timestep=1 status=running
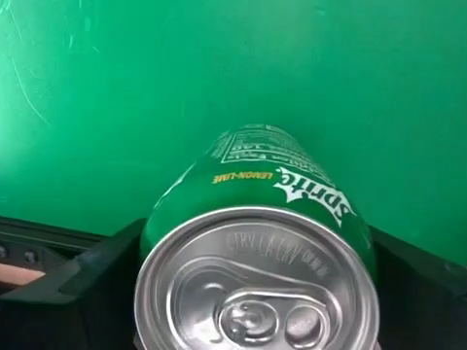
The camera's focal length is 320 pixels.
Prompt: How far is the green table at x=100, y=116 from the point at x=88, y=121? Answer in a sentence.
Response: The green table at x=100, y=116 and the point at x=88, y=121 are 9 millimeters apart.

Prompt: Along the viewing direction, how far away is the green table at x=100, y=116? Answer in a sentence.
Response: The green table at x=100, y=116 appears at a camera distance of 183 millimeters.

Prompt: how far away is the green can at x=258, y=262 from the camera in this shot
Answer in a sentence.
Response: Looking through the camera, the green can at x=258, y=262 is about 70 millimeters away.

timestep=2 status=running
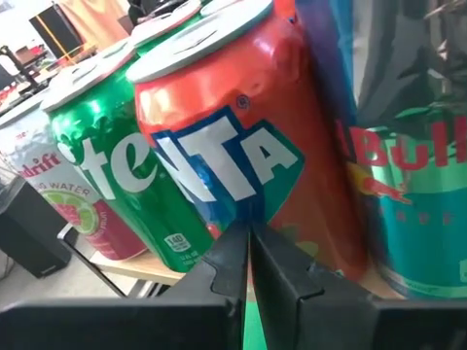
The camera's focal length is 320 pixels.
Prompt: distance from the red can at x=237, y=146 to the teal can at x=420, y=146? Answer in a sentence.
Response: The Euclidean distance from the red can at x=237, y=146 to the teal can at x=420, y=146 measures 48 millimeters.

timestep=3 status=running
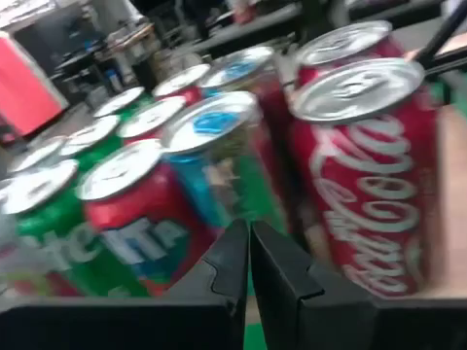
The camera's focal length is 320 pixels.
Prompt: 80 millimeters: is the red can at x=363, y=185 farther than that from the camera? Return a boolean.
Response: True

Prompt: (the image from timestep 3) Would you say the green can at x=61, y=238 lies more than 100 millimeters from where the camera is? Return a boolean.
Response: True

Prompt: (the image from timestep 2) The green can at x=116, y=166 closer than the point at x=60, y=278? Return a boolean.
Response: True

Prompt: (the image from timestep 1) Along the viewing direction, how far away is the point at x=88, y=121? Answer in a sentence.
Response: The point at x=88, y=121 sits 184 millimeters from the camera.

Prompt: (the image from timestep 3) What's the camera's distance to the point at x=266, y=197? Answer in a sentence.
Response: Relative to the camera, the point at x=266, y=197 sits at a depth of 153 millimeters.

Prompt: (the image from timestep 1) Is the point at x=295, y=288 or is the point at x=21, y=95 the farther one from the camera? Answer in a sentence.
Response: Of the point at x=295, y=288 and the point at x=21, y=95, the one farther from the camera is the point at x=21, y=95.

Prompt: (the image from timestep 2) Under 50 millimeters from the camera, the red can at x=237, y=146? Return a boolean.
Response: False

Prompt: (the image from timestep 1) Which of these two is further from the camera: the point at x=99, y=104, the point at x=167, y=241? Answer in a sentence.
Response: Between the point at x=99, y=104 and the point at x=167, y=241, the more distant from the lens is the point at x=99, y=104.

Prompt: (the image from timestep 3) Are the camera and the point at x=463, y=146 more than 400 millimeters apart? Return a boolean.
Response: False

